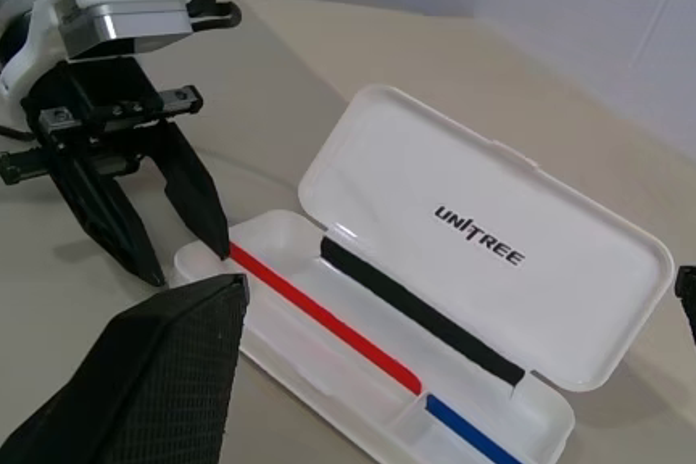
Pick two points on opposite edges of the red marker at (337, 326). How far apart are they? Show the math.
Physical size ≈ 12.6 cm
Endpoints: (230, 248), (421, 388)
Size in pixels = √((421 − 230)² + (388 − 248)²) = 237 px
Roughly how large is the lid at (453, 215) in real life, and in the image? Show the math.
Physical size ≈ 19.8 cm
Endpoints: (331, 137), (636, 333)
Size in pixels = √((636 − 331)² + (333 − 137)²) = 363 px
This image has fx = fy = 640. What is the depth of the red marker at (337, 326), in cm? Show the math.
Depth = focal length × physical size / size in pixels = 640 × 12.6 / 237 = 34.0 cm
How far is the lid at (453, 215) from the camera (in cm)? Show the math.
Depth = focal length × physical size / size in pixels = 640 × 19.8 / 363 = 34.9 cm
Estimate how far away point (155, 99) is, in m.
0.312
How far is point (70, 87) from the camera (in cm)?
28.3
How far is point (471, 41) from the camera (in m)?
0.890
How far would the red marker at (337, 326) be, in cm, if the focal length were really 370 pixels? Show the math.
Depth = focal length × physical size / size in pixels = 370 × 12.6 / 237 = 19.7 cm
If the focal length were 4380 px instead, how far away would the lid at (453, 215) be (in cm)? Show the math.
Depth = focal length × physical size / size in pixels = 4380 × 19.8 / 363 = 238.9 cm
